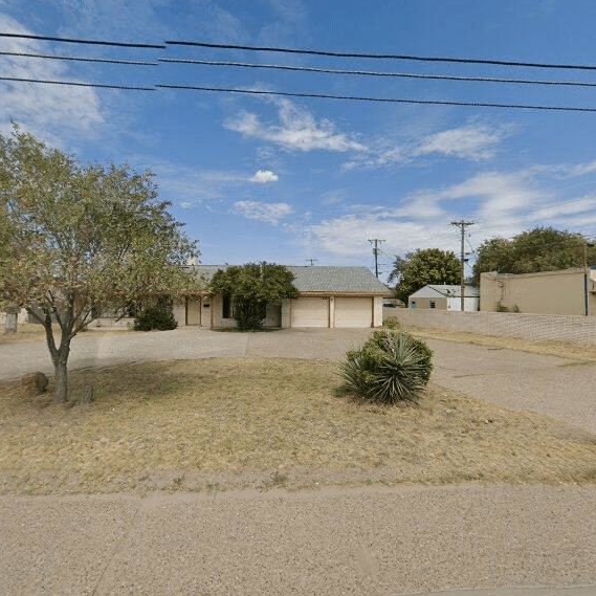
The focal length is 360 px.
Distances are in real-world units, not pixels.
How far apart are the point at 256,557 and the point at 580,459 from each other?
3942 millimetres

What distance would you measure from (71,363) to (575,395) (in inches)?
504

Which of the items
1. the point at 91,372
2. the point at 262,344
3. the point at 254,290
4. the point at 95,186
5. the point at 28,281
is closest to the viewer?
the point at 28,281

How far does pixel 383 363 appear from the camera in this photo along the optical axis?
236 inches

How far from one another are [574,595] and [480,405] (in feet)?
14.1

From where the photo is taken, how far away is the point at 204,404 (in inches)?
244

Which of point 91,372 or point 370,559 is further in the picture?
point 91,372

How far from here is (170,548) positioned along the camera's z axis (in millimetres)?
2610

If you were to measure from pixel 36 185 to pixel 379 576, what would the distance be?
6.28 meters

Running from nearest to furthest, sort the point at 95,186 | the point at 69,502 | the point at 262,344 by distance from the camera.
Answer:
the point at 69,502 < the point at 95,186 < the point at 262,344

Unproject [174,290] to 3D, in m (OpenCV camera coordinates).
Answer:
(-2.15, -0.12, 6.20)

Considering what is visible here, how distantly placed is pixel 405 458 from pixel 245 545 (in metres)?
2.26

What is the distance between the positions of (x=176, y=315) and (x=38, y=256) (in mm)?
18087

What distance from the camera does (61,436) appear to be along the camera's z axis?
4.82 m

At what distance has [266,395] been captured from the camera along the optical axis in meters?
6.79

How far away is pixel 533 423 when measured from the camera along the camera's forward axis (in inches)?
213

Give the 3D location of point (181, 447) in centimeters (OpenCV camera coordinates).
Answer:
(-144, 186, 441)

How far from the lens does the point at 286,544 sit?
2671 millimetres

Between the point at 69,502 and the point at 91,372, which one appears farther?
the point at 91,372

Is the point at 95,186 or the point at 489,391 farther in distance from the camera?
the point at 489,391

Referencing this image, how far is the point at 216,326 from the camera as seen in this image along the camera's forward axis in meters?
22.3

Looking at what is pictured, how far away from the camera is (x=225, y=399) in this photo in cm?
653

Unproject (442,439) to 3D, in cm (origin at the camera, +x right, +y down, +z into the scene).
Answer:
(192, 188, 476)
